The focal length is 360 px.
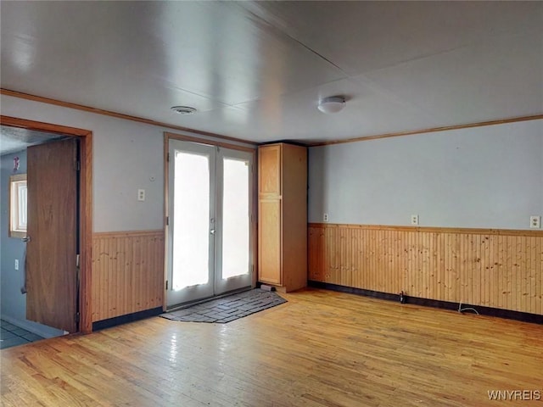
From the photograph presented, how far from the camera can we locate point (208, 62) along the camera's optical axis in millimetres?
2416

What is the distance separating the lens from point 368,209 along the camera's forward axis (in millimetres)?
5168

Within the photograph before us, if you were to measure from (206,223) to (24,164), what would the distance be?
282 cm

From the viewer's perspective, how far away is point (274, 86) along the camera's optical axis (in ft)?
9.55

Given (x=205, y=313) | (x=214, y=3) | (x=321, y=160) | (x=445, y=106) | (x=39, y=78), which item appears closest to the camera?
(x=214, y=3)

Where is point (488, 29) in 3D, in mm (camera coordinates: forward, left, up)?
(1991, -1186, 954)

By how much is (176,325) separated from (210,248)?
1.22 metres

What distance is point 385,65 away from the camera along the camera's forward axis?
2.51 metres

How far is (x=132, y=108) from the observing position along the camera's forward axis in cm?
357

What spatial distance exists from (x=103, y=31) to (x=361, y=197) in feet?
13.1

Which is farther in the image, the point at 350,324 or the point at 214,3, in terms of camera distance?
the point at 350,324

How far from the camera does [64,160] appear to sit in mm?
3779

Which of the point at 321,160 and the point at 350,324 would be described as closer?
the point at 350,324

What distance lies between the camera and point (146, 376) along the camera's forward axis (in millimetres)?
2678

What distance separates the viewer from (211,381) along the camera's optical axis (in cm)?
261

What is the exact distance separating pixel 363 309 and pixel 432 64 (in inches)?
118

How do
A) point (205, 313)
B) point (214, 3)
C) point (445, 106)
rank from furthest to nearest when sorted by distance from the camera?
point (205, 313) → point (445, 106) → point (214, 3)

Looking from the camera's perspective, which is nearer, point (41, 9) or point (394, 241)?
point (41, 9)

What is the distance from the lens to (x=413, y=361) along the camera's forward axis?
2947mm

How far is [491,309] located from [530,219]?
44.1 inches

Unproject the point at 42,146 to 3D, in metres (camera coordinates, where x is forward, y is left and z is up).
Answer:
(4.07, 2.56, 0.64)

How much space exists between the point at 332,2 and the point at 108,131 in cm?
286

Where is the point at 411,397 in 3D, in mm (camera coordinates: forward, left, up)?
(2391, -923, -1274)
